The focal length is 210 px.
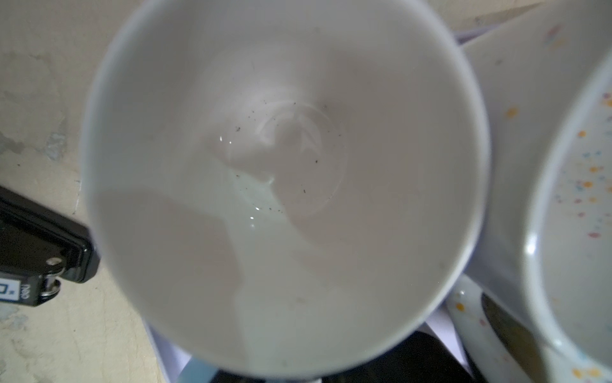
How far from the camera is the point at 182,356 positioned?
0.165m

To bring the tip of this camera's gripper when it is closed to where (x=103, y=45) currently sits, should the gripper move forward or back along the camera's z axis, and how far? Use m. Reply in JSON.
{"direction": "forward", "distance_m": 0.026}

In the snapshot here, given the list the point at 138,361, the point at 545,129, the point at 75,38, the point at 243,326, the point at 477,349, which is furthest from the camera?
the point at 138,361

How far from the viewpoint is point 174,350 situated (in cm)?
16.1

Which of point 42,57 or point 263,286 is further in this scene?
point 42,57

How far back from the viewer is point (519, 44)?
4.6cm

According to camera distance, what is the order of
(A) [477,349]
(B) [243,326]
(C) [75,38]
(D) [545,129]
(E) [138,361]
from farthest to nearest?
(E) [138,361] > (C) [75,38] > (A) [477,349] > (B) [243,326] > (D) [545,129]

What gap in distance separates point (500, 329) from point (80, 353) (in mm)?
284

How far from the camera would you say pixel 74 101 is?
0.418 feet

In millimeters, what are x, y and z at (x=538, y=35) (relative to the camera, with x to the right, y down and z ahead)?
(50, -28, 43)

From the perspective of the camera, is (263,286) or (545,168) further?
(263,286)

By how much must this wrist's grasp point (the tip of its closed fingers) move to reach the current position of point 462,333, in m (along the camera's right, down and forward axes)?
(0.081, 0.015, 0.008)

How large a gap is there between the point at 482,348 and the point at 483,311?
0.017 m

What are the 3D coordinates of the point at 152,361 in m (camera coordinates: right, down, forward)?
(-0.114, 0.133, 0.173)

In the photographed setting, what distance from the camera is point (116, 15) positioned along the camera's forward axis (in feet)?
0.383

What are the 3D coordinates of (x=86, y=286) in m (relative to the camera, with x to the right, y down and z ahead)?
(-0.152, 0.070, 0.157)

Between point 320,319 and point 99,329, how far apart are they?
200 mm

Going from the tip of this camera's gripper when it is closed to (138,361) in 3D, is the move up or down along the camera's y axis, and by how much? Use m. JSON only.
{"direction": "down", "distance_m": 0.083}

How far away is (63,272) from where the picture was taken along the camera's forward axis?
13.9cm

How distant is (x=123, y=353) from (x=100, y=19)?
220 mm

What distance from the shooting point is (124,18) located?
0.117 metres

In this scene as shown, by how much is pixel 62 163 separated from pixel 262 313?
0.162 meters

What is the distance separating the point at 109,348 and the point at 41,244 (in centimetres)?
9.6

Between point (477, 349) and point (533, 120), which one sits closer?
point (533, 120)

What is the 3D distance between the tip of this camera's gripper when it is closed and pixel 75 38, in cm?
17.9

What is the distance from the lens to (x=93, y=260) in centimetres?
14.6

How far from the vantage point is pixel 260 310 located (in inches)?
2.69
